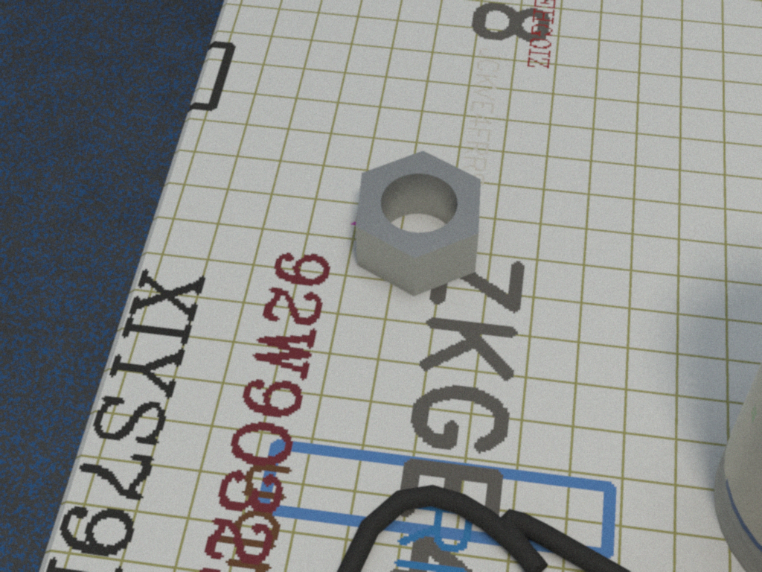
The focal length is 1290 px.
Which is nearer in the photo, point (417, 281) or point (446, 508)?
point (446, 508)

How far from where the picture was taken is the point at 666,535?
1.190 feet

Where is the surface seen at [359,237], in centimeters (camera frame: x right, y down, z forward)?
(-0.7, -1.5, 40.6)

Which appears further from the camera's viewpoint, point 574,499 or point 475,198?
point 475,198

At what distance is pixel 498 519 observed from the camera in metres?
0.36

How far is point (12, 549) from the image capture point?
128.3cm

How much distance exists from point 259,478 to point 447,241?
0.305 ft

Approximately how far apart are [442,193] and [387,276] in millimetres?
33

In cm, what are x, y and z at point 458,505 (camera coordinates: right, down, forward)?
(2.2, 6.2, 36.3)

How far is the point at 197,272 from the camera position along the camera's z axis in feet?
1.37

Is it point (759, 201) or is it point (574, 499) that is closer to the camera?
point (574, 499)

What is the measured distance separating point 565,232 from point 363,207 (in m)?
0.07

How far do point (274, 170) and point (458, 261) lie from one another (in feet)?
0.26

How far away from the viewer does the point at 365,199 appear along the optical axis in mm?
410

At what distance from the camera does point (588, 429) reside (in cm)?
38.3

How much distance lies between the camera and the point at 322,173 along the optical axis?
0.44 metres

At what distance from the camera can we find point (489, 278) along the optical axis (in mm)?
416
